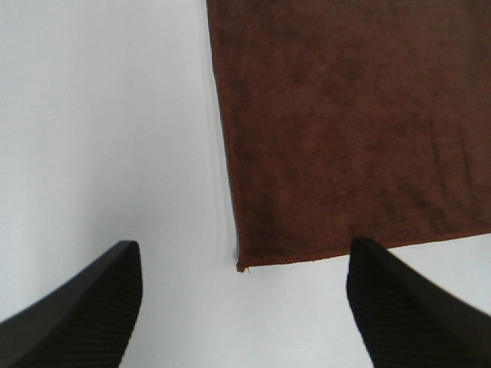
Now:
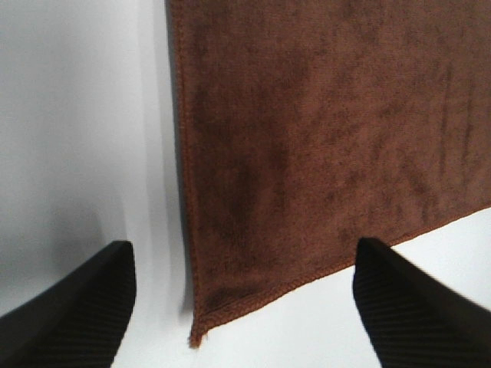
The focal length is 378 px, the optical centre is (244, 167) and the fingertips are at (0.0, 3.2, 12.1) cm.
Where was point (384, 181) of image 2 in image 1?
[383, 194]
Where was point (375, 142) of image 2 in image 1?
[368, 167]
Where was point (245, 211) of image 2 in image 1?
[270, 202]
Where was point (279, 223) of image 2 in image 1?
[295, 213]
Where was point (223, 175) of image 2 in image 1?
[254, 180]
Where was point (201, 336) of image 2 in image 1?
[244, 266]
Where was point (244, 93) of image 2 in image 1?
[263, 137]
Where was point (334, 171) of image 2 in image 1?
[334, 184]
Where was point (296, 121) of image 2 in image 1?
[300, 152]
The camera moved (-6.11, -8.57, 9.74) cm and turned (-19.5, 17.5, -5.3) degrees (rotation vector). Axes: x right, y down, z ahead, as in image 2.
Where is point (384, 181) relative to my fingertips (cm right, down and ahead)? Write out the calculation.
Same point in image 1: (383, 194)
Lens distortion: small
Corrected for the turn = (383, 194) rotated by (19.5, -17.5, 5.3) degrees = (266, 72)
Disparity in x = 266 - 384 = -118 px
Pixels from centre = 266 - 244 = 22 px
Depth = (focal length * move right - pixels from centre * move ahead) / disparity = (378 * (-6.11) - 22 * 9.74) / (-118) = (-2309.58 - 214.28) / (-118) = -2523.86 / (-118) = 21.4 cm
Right of the camera = (x - centre x) * depth / focal length = (384 - 244) * 21.4 / 378 = 7.9 cm
Down from the camera = (y - centre y) * depth / focal length = (181 - 167) * 21.4 / 378 = 0.8 cm
From the fingertips = (right, down, depth) - fingertips = (7.9, 0.8, 21.4) - (0.0, 3.2, 12.1) = (7.9, -2.4, 9.3) cm
Between the fingers? no
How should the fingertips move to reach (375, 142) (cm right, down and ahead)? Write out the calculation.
Same point in image 1: (368, 167)
Lens distortion: small
Corrected for the turn = (368, 167) rotated by (19.5, -17.5, 5.3) degrees = (256, 42)
Disparity in x = 256 - 375 = -119 px
Pixels from centre = 256 - 244 = 12 px
Depth = (focal length * move right - pixels from centre * move ahead) / disparity = (378 * (-6.11) - 12 * 9.74) / (-119) = (-2309.58 - 116.88) / (-119) = -2426.46 / (-119) = 20.4 cm
Right of the camera = (x - centre x) * depth / focal length = (375 - 244) * 20.4 / 378 = 7.1 cm
Down from the camera = (y - centre y) * depth / focal length = (142 - 167) * 20.4 / 378 = -1.3 cm
From the fingertips = (right, down, depth) - fingertips = (7.1, -1.3, 20.4) - (0.0, 3.2, 12.1) = (7.1, -4.5, 8.3) cm
Between the fingers? no
